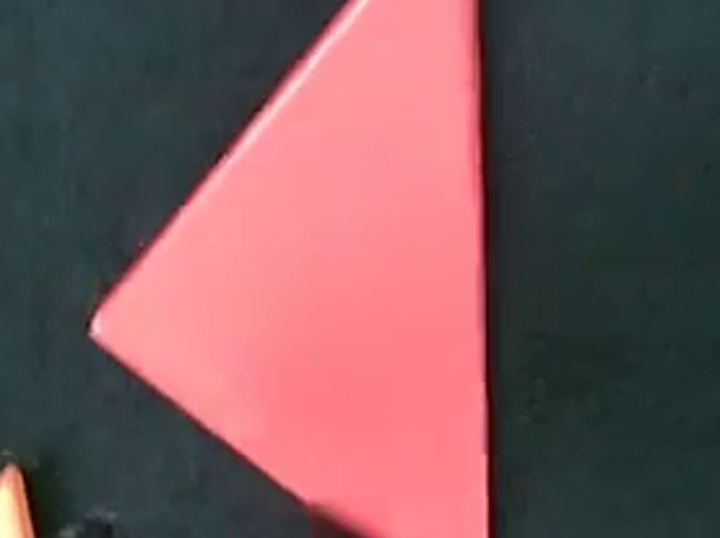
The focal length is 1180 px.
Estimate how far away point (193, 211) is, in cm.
15.0
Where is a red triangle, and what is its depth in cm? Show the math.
Position in the image: (305, 307)
Endpoints: (145, 256), (483, 250)
Span in the image = √((483 - 145)² + (256 - 250)²) = 338 px
Physical span ≈ 4.4 cm
Depth = focal length × physical span / span in the image = 1180 × 4.4 / 338 = 15.4 cm
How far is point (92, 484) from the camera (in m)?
0.161
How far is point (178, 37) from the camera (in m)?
0.146
